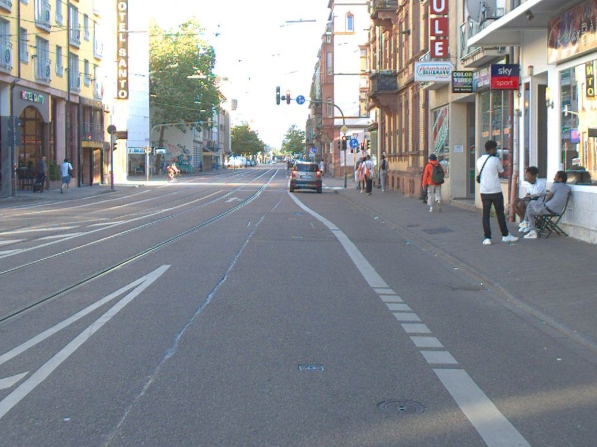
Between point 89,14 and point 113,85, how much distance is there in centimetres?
863

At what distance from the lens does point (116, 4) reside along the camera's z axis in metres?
70.0

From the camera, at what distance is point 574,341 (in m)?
8.71

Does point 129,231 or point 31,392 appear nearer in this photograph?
point 31,392

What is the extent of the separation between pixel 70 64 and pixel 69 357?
49.9 metres

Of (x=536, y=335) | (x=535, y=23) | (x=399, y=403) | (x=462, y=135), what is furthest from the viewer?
(x=462, y=135)

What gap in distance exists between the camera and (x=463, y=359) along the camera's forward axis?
776cm

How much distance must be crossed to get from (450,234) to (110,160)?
51230mm

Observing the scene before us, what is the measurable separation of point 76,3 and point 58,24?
4.77 m

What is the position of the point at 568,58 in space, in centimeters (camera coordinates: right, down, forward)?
(505, -295, 1736)

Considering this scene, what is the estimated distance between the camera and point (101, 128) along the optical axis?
200ft

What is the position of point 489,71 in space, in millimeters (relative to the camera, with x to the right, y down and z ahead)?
(4899, -3729, 23901)

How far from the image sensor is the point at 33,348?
8007 mm

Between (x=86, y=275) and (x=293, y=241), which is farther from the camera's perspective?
(x=293, y=241)

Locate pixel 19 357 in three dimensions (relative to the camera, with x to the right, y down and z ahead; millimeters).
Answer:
(-2261, 1032, 7682)

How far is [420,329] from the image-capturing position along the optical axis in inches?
359

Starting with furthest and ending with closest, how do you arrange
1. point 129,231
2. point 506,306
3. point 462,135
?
1. point 462,135
2. point 129,231
3. point 506,306

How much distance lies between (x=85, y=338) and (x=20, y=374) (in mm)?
1279

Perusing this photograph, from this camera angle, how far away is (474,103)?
1207 inches

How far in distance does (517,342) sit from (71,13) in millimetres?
51222

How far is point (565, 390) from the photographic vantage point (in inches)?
269

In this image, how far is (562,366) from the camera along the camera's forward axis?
7544 mm

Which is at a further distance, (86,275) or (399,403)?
(86,275)
